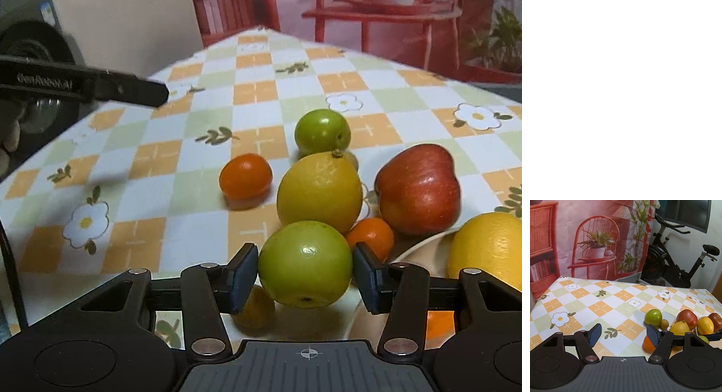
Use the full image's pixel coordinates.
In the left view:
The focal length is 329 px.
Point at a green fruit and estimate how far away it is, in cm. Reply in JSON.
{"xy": [305, 265], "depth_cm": 12.4}
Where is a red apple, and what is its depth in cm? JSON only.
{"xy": [417, 190], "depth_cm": 18.9}
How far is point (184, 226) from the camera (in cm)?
24.8
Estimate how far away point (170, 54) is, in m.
1.087
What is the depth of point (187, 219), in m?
0.253
